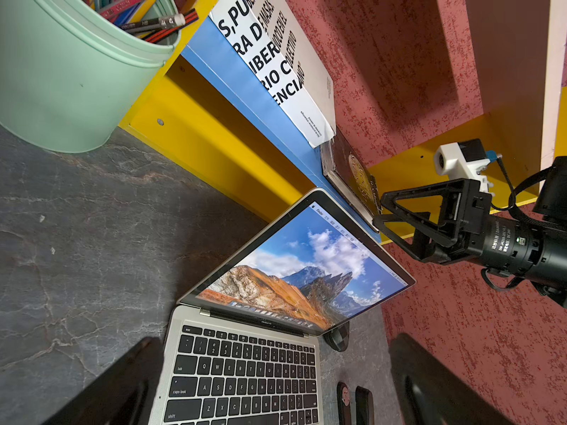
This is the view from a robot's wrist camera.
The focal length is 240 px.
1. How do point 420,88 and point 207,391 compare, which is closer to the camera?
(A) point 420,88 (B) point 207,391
B
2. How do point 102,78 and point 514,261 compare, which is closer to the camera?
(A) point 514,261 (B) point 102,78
B
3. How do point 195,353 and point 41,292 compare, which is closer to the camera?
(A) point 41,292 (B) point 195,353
A
